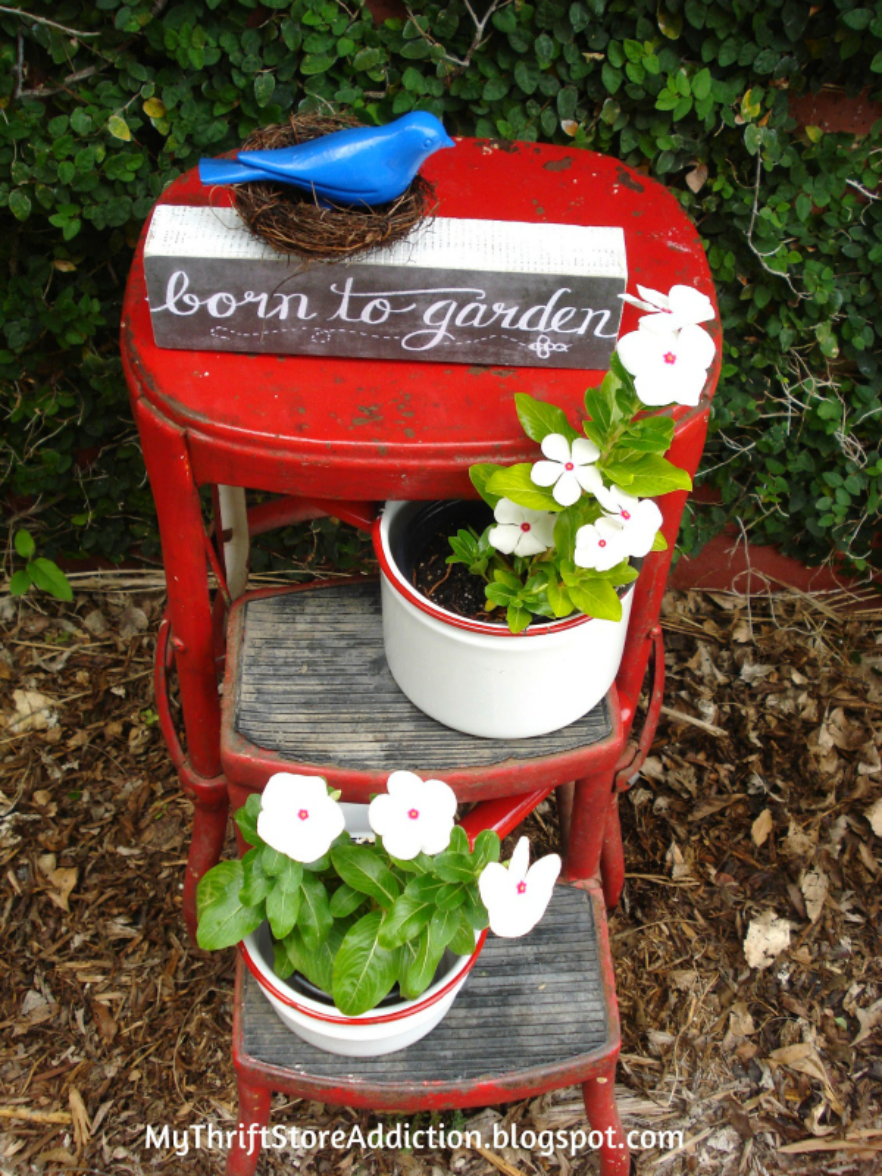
The estimated distance from the point at [431, 884] to the red rim on bowl at pixel [362, 1019] is 14.1cm.
Relative to the camera, the white ceramic pot at pixel [488, 653] sits at a depth of 107.3cm.
The distance from the camera to the potted flower at pixel [543, 546] is 105.4cm.
